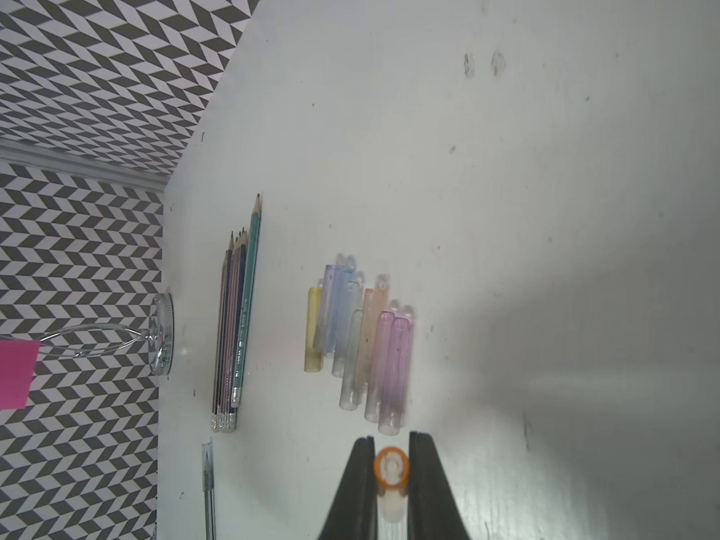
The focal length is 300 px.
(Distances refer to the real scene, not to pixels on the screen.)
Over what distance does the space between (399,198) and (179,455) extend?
52.7 cm

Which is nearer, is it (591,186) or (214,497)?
(591,186)

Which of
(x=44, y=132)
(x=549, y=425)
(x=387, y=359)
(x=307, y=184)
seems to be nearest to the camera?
(x=549, y=425)

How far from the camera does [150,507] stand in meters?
0.652

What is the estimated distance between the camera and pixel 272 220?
258 millimetres

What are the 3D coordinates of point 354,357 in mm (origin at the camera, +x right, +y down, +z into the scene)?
(-2, 44, 157)

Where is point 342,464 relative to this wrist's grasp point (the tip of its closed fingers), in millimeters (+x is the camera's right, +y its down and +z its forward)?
(-15, 45, 68)

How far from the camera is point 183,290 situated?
0.502m

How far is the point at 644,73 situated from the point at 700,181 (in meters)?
0.032

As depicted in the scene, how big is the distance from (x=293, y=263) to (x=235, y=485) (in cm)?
21.2

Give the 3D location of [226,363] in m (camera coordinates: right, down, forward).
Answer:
(-0.134, 0.089, 0.309)

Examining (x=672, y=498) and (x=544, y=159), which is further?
(x=544, y=159)

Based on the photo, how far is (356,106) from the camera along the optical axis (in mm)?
180

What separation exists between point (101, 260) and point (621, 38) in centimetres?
83.2

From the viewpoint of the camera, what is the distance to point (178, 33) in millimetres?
371

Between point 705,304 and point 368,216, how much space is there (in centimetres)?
12.7

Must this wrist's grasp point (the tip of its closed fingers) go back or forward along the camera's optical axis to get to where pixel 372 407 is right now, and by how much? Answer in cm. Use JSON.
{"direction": "forward", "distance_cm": 5.3}

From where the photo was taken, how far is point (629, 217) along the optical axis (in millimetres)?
78

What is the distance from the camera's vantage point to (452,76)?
0.128 meters

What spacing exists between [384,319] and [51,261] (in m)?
0.759

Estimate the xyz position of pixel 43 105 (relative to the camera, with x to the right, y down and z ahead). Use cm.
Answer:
(-47.4, -22.8, 49.3)

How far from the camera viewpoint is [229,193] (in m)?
0.351

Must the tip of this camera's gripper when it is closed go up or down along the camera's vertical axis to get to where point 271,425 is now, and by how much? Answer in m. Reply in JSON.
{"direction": "down", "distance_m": 0.059}

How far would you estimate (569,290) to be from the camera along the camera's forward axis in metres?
0.087

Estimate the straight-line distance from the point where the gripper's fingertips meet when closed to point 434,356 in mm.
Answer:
44

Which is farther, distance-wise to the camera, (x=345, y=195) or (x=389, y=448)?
(x=345, y=195)

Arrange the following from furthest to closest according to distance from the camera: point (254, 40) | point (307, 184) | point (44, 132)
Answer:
point (44, 132) → point (254, 40) → point (307, 184)
